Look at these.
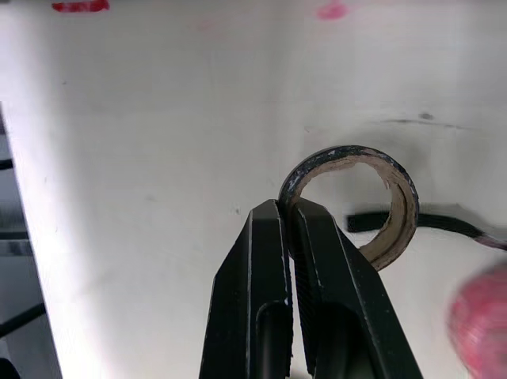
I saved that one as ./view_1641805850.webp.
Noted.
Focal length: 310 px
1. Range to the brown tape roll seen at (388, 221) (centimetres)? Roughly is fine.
11
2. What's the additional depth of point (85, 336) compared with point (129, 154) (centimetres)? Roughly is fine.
3
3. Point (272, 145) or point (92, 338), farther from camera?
point (92, 338)
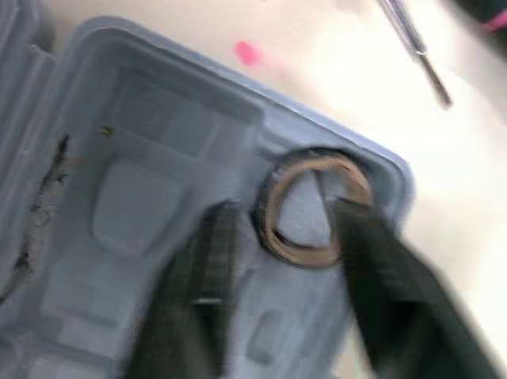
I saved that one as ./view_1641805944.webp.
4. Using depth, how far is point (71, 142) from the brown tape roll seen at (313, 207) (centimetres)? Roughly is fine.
8
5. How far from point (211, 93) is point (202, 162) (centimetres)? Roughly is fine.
2
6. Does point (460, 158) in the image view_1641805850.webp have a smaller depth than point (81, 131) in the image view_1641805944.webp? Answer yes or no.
No
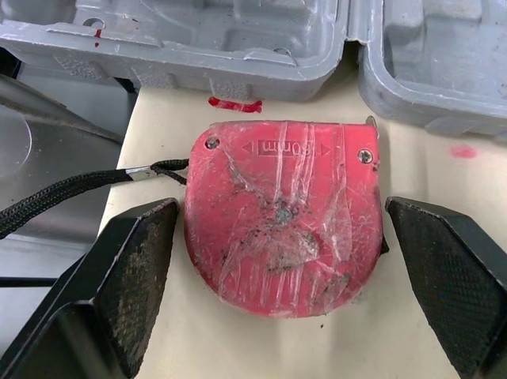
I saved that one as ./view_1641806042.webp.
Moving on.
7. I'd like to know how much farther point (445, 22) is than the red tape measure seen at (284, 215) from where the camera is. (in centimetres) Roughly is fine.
3
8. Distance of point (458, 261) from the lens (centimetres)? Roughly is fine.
7
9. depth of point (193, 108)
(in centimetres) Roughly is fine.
11
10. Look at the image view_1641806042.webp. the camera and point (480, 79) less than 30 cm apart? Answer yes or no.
Yes
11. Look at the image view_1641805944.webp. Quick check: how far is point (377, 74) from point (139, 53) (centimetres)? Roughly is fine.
8
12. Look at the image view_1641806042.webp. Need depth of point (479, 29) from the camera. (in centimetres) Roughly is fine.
12
